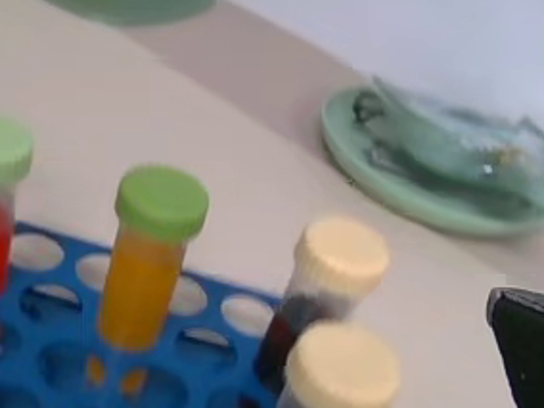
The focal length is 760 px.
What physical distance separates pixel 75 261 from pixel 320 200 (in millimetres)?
243

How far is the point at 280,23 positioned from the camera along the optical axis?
0.800 m

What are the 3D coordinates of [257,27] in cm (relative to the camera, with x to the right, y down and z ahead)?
(-1.7, -17.5, 78.3)

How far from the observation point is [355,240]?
291 mm

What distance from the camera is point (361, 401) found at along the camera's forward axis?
0.723ft

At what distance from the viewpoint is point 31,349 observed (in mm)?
286

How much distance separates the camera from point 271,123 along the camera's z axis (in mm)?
620

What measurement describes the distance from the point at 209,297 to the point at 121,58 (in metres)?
0.340

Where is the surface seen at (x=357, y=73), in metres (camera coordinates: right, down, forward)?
(0.079, -0.123, 0.760)

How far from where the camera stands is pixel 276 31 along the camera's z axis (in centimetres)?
78.7

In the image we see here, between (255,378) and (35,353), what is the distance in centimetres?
9.3

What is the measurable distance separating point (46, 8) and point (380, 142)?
0.315 m

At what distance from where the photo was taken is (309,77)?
719 millimetres

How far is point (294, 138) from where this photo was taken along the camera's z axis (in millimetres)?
613

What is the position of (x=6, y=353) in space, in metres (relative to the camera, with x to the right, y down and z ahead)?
(-0.106, 0.059, 0.289)

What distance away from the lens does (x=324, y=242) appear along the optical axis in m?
0.284
